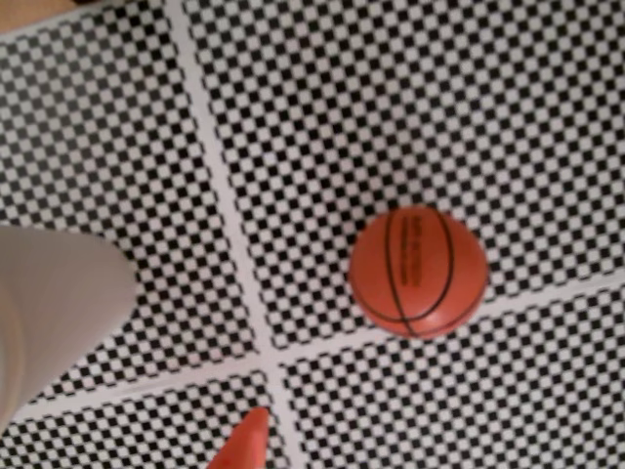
Operator: Quick one: the checkered worktop @ (x=488, y=99) or the basketball @ (x=417, y=272), which is farther out from the camera?
Robot: checkered worktop
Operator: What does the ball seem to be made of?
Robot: Rubber or plastic
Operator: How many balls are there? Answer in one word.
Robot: One
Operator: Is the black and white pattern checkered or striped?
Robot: Checkered
